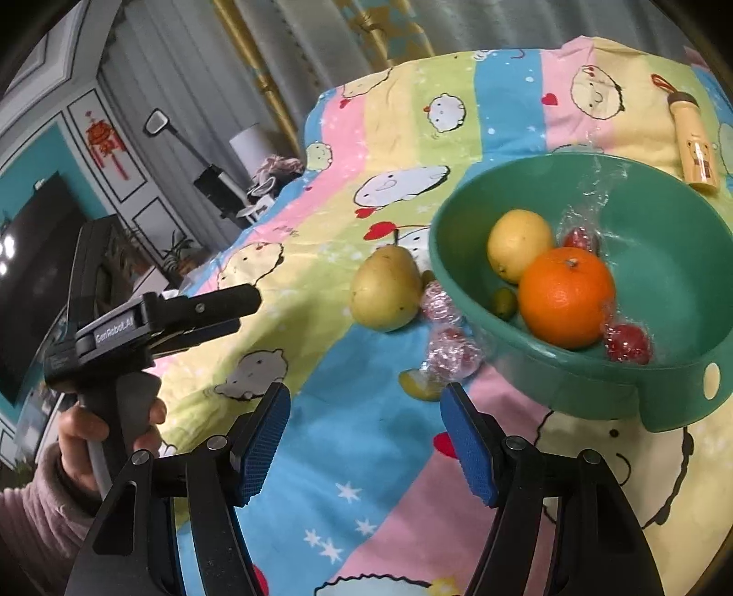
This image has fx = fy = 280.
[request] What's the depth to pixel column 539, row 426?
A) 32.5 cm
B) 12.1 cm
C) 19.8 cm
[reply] B) 12.1 cm
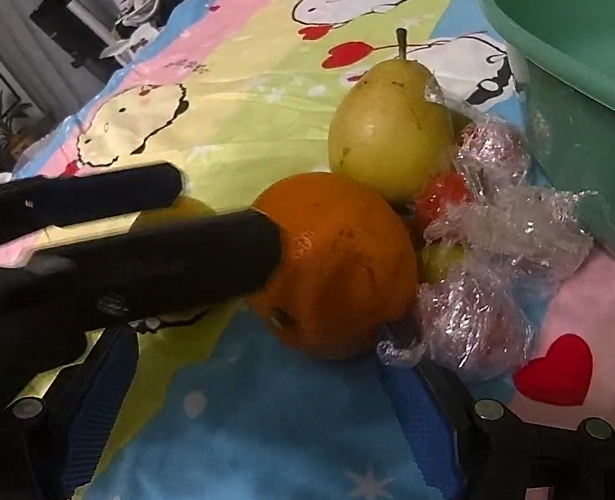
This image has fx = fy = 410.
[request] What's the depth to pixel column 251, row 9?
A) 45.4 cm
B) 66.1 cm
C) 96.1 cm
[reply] A) 45.4 cm
